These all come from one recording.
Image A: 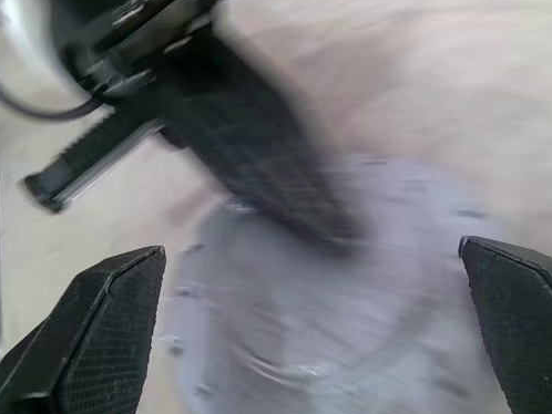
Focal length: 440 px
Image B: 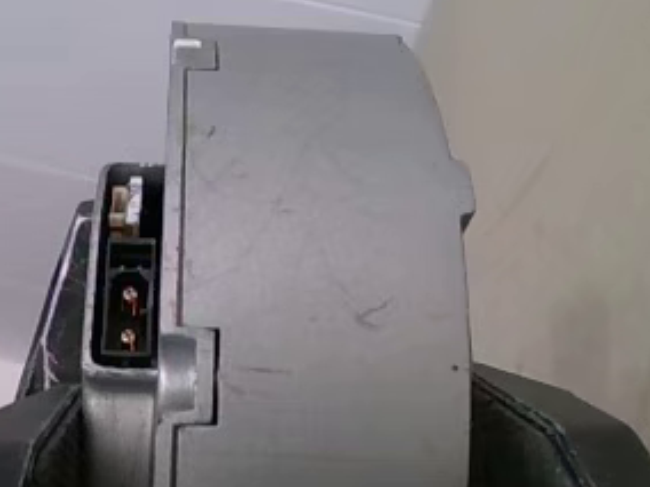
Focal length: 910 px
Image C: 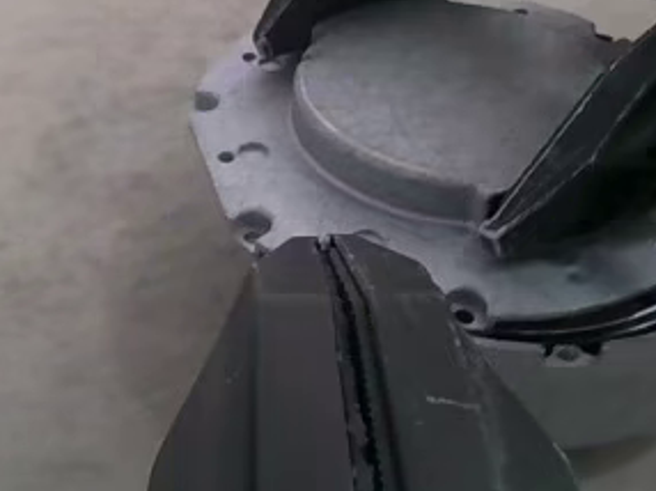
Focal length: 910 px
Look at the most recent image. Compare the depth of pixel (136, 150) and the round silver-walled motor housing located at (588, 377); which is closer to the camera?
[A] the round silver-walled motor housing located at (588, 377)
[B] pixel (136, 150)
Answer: [A] the round silver-walled motor housing located at (588, 377)
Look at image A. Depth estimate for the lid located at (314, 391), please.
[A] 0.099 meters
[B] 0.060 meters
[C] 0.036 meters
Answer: [A] 0.099 meters
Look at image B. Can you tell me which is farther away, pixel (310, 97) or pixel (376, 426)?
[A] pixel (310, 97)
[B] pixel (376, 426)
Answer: [A] pixel (310, 97)
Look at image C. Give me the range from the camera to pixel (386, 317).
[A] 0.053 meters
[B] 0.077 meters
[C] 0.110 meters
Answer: [B] 0.077 meters
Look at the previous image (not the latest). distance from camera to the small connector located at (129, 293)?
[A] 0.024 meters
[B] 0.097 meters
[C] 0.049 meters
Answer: [B] 0.097 meters
